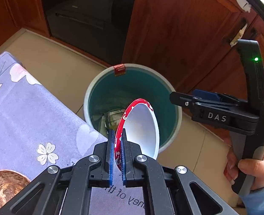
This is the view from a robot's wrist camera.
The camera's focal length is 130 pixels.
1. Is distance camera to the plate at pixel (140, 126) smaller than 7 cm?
No.
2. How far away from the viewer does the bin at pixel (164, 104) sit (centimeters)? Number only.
37.3
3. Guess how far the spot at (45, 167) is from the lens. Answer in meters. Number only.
0.156
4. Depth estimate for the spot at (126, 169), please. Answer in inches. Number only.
2.8
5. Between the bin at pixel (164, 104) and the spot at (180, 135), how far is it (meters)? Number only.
0.486
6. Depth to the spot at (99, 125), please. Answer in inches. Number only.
19.1
